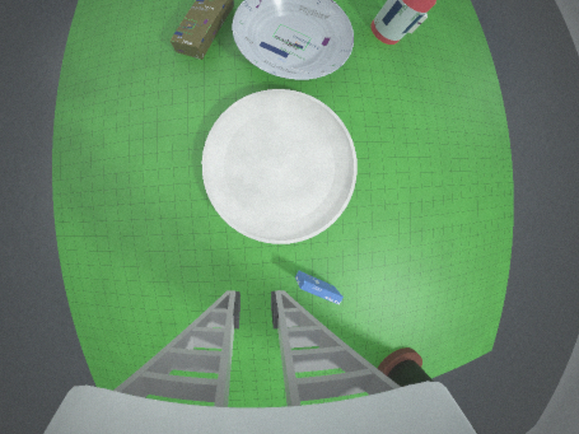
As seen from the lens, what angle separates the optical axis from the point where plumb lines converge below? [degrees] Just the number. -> 9
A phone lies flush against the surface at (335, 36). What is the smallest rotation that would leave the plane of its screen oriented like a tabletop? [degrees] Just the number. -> 43
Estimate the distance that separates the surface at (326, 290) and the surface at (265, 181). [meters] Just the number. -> 0.162
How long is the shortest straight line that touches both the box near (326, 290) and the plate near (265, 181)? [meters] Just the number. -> 0.045
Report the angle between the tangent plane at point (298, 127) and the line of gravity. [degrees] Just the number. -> 90
